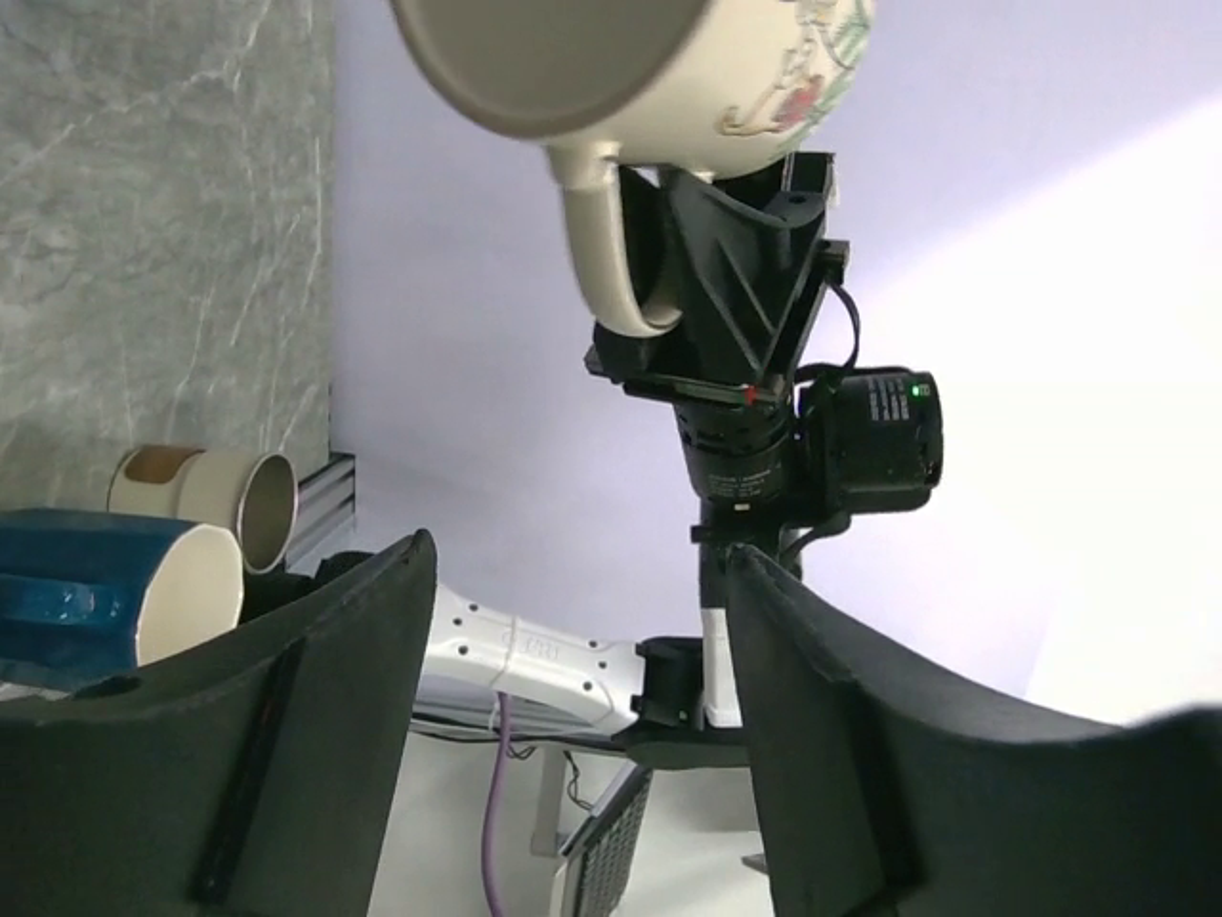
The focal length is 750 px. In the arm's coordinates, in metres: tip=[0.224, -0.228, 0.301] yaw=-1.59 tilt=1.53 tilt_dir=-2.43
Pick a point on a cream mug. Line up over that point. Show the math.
Cream mug: at (707, 86)
Spot straight below the gripper: left of the image
Offset right in the image: about 0.104 m
Offset up in the image: about -0.043 m
Image right, in the arm's axes = (cos(yaw), sin(yaw)) = (cos(-1.59), sin(-1.59)) = (-0.019, -1.000)
Image up, in the arm's axes = (-sin(yaw), cos(yaw)) = (1.000, -0.019)
Move = offset right * image right + offset up * image up = 0.104 * (-0.019, -1.000) + (-0.043) * (1.000, -0.019) = (-0.045, -0.103) m
Target = tip + move = (0.224, -0.228) + (-0.045, -0.103) = (0.179, -0.331) m
Length of the move = sqrt((-0.045)^2 + (-0.103)^2) = 0.112 m
Lined up before the move (within 0.02 m)? 0.112 >= 0.02, so no
